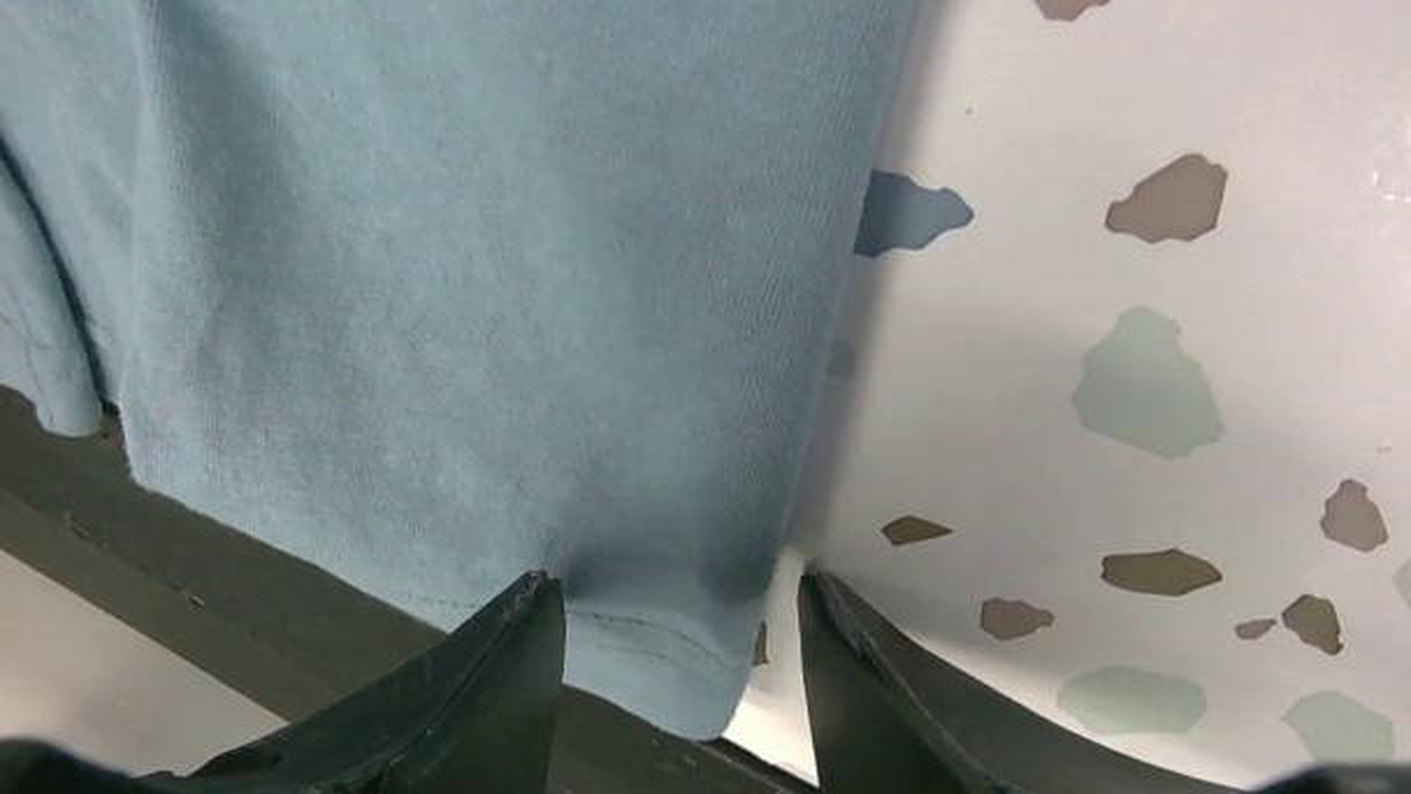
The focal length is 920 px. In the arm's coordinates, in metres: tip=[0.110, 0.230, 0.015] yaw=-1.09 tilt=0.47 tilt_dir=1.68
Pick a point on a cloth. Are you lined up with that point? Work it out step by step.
Cloth: at (432, 221)
Spot straight below the gripper: (681, 583)
Gap right in the picture ≈ -0.041 m
Gap up in the picture ≈ 0.054 m
Picture right, in the arm's axes = (cos(yaw), sin(yaw)) = (cos(-1.09), sin(-1.09)) = (0.462, -0.887)
Picture up, in the arm's axes = (-sin(yaw), cos(yaw)) = (0.887, 0.462)
Move = gap right × picture right + gap up × picture up = -0.041 × (0.462, -0.887) + 0.054 × (0.887, 0.462) = (0.029, 0.061) m
New position = tip + move = (0.110, 0.230) + (0.029, 0.061) = (0.139, 0.291) m
Distance to move = √(0.029² + 0.061²) = 0.068 m
Lined up (within 0.02 m)? 0.068 ≥ 0.02, so no
